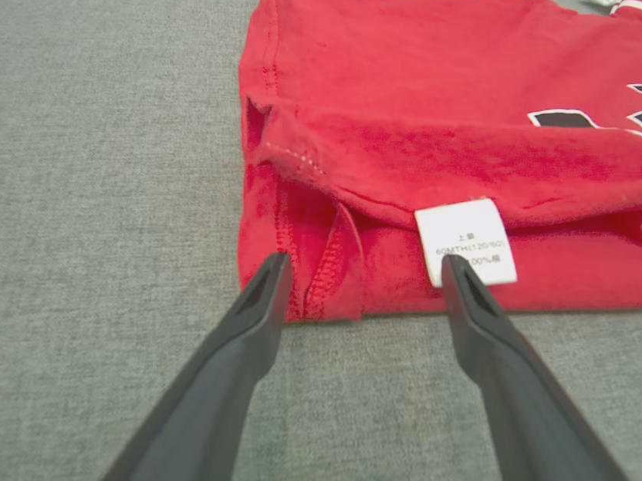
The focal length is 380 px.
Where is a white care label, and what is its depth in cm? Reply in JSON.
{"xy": [460, 227], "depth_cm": 12.1}
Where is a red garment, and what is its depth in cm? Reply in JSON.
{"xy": [402, 86], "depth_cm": 18.6}
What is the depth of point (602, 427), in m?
0.118
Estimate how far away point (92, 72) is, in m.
0.175
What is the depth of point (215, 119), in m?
0.165
